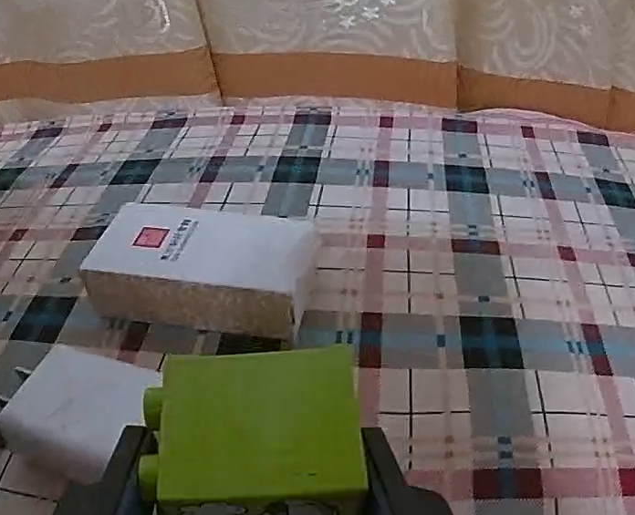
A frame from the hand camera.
how far away is the spot at pixel (505, 276) from the camera in this shot
In inches, please.
8.4 inches

depth from camera for the spot at pixel (98, 374)
In inches, please.
5.9 inches

Find the distance between the spot at pixel (629, 88) and the camera. In inches, please.
11.9 inches

